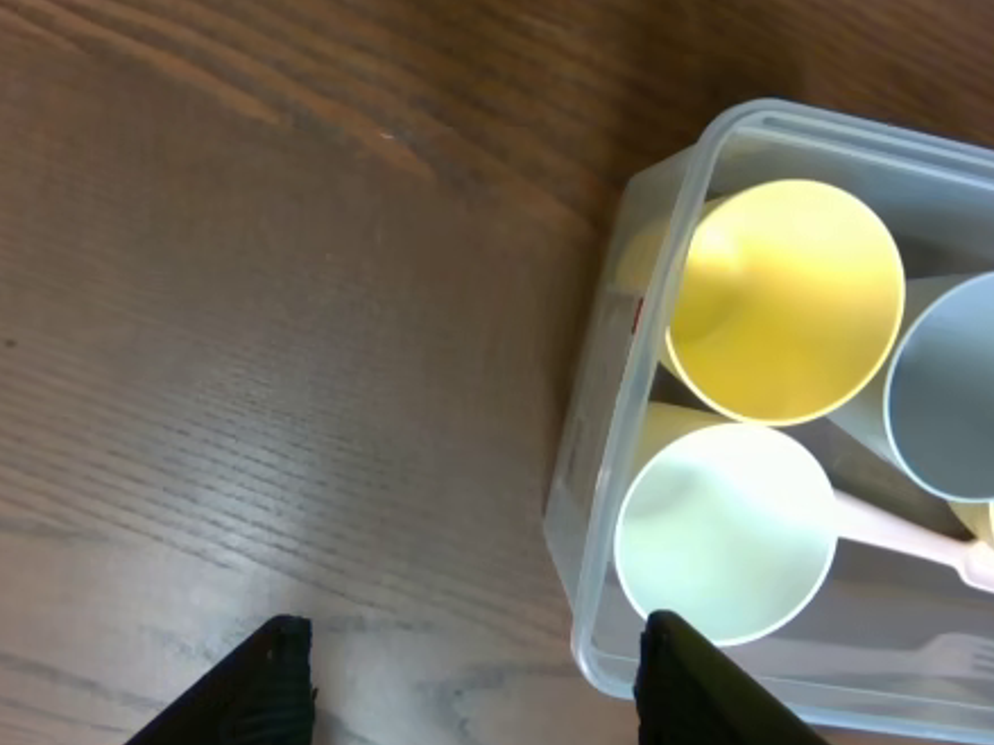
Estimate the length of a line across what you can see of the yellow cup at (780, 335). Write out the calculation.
True size ≈ 7.5 cm
Edges: (757, 422), (822, 184)
Size in the image = √((822 − 757)² + (422 − 184)²) = 247 px
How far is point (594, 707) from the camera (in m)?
0.346
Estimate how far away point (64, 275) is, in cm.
28.1
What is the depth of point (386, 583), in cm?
32.1
